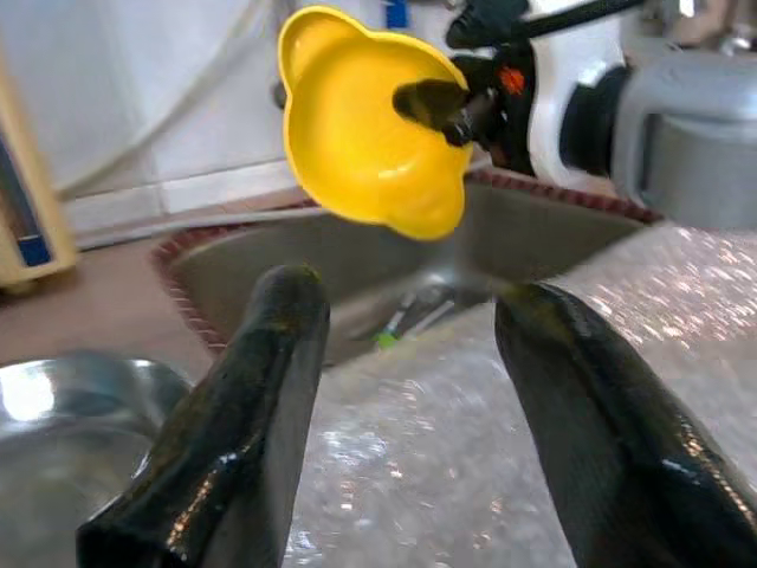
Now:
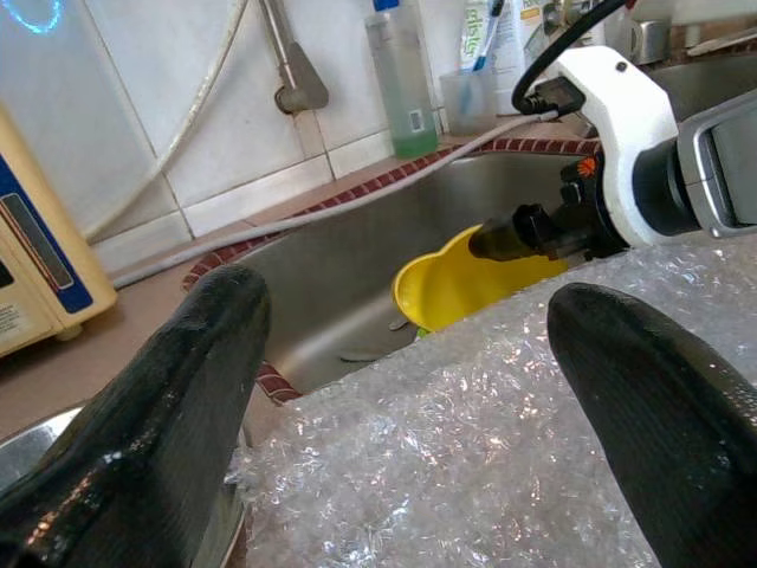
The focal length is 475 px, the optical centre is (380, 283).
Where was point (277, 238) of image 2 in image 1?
[253, 228]
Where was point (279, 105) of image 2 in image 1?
[275, 99]
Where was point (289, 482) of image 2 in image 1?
hidden
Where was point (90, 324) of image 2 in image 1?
[45, 282]
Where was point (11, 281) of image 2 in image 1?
out of view
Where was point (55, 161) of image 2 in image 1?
[33, 109]
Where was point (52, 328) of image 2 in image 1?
[6, 279]
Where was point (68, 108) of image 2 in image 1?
[58, 58]
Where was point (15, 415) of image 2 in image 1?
out of view
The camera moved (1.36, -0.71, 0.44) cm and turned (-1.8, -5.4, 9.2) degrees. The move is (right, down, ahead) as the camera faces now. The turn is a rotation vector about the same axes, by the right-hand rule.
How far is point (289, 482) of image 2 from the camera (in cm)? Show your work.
Same point in image 1: hidden, so can't triangulate
Depth ≈ 14.5 cm
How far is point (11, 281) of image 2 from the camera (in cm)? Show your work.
Same point in image 1: out of view, so can't triangulate
Depth ≈ 31.7 cm
